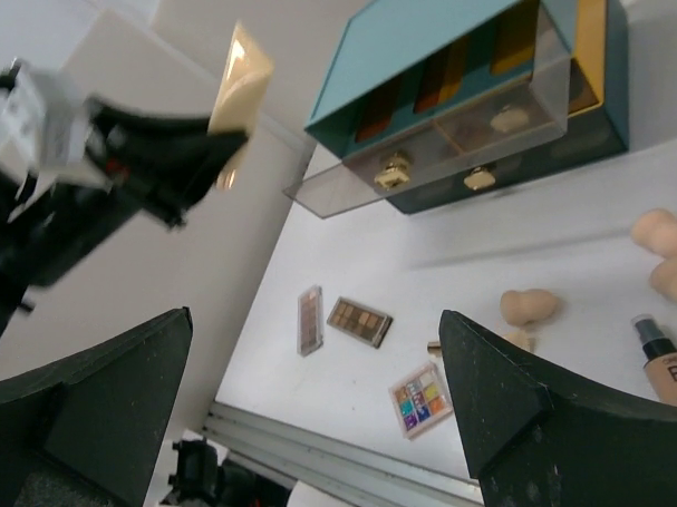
Which has less clearance from the photo's bottom edge, the beige tube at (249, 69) or the square multicolour palette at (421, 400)?
=> the square multicolour palette
A gripper heading camera-left to come level with the square multicolour palette halts here. Which error is this, overshot or stopped short?
=> overshot
Suppose I flip the picture like a mirror. Where does the beige tube land relative to the square multicolour palette: right or left?
=> right
Suppose the beige tube is slid to the left in the camera's view while the gripper stays still. Relative to the gripper, is the beige tube moving toward it or away from it?
=> away from it
Would it be accurate to say the beige tube is farther from the camera than the square multicolour palette?
=> no
